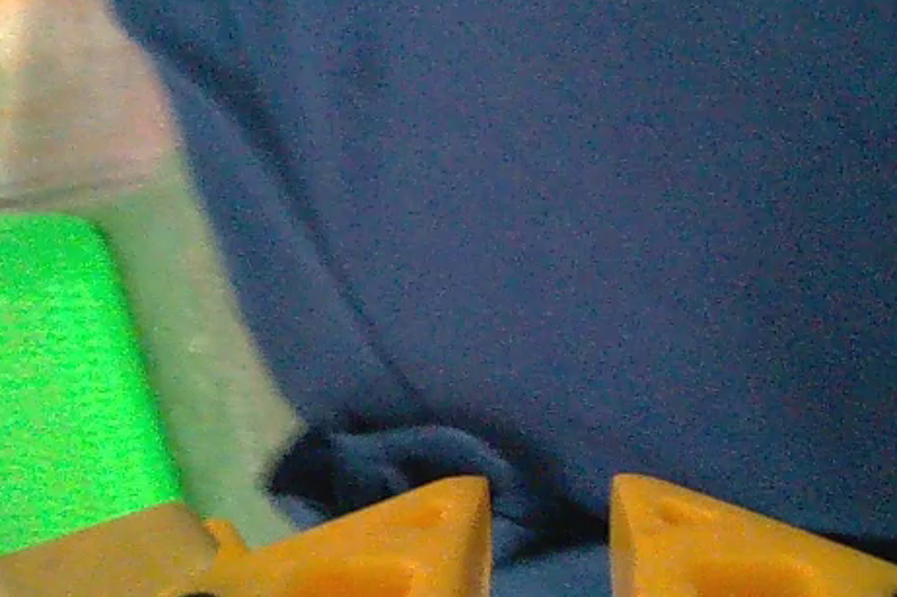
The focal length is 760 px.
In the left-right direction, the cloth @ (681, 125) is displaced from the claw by 0.8 inches to the right.
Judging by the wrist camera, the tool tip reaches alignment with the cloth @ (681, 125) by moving up.
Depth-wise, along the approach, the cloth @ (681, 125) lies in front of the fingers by 2.0 inches.
